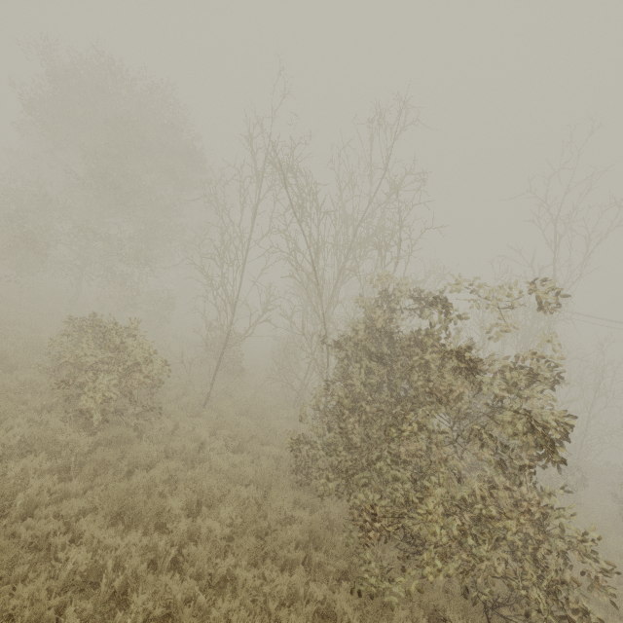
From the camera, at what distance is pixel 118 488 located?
18.6ft

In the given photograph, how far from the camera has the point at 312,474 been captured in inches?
281

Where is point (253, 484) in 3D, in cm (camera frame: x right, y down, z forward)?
(-155, 461, 831)

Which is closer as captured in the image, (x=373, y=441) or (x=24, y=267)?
(x=373, y=441)

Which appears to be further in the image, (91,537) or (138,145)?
(138,145)

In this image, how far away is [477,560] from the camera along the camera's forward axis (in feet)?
17.9

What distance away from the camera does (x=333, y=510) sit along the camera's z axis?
7801 mm

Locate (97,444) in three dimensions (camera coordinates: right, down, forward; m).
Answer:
(-5.25, 3.26, 7.65)

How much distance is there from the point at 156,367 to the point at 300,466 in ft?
16.6

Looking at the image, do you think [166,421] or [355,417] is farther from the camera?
[166,421]

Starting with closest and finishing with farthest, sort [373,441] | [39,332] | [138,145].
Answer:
[373,441] → [39,332] → [138,145]

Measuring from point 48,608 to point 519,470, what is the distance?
6682mm

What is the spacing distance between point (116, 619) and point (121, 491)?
2031 millimetres

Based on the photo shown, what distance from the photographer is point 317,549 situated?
6824mm

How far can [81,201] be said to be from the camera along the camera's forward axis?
24422 mm

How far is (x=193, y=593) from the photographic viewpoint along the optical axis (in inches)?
191

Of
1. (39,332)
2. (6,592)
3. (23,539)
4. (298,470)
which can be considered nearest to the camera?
(6,592)

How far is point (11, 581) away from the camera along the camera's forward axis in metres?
4.18

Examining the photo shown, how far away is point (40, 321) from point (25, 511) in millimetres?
11334

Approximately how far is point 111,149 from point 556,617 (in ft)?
75.0

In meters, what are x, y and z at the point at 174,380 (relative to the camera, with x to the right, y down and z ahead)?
(-5.60, 2.81, 12.76)

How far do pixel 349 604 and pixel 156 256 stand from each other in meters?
22.2
